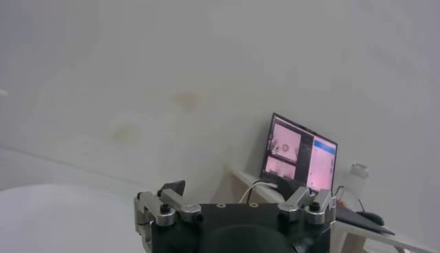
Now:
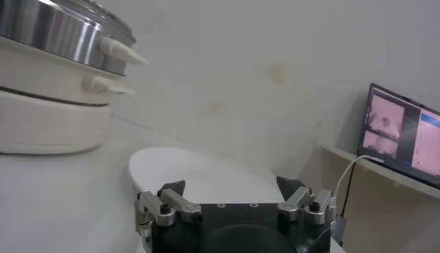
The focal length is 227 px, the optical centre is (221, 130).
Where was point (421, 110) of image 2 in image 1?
[314, 137]
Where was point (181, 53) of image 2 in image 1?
[83, 76]
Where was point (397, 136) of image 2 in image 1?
[295, 160]
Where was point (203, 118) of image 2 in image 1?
[108, 145]
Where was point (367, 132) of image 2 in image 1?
[269, 157]
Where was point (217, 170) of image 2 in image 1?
[105, 205]
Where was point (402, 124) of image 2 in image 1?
[299, 149]
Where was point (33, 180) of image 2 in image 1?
out of view
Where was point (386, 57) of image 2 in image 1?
[286, 90]
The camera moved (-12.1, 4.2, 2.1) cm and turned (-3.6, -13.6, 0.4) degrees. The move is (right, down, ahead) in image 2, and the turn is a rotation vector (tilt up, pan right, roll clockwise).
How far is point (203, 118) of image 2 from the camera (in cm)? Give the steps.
In image 1: (108, 145)
Lens distortion: small
Corrected for the turn = (108, 145) rotated by (3.6, 13.6, -0.4) degrees = (169, 131)
Parallax in x = 169 - 203 = -34 px
Pixels from centre = 169 - 221 = -52 px
Depth = (focal length * move right - pixels from centre * move ahead) / parallax = (227 * (-12.1) - (-52) * 2.1) / (-34) = (-2746.7 - (-109.2)) / (-34) = -2637.5 / (-34) = 77.6 cm
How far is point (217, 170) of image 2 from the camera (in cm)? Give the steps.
In image 1: (105, 205)
Lens distortion: small
Corrected for the turn = (105, 205) rotated by (3.6, 13.6, -0.4) degrees = (168, 184)
Parallax in x = 168 - 217 = -49 px
Pixels from centre = 168 - 221 = -53 px
Depth = (focal length * move right - pixels from centre * move ahead) / parallax = (227 * (-12.1) - (-53) * 2.1) / (-49) = (-2746.7 - (-111.3)) / (-49) = -2635.4 / (-49) = 53.8 cm
